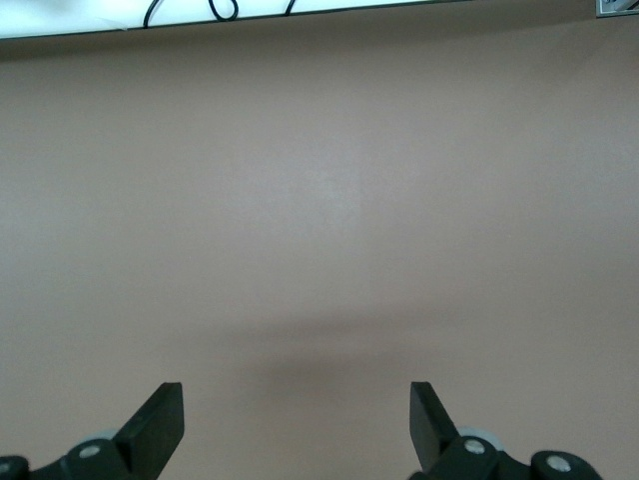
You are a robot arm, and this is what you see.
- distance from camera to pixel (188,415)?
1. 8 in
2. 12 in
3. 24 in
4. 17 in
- 3
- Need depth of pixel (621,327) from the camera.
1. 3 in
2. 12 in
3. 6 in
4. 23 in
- 4
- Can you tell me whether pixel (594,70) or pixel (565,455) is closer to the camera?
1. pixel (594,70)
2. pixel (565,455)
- 2
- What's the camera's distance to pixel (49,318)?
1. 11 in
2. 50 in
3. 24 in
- 3
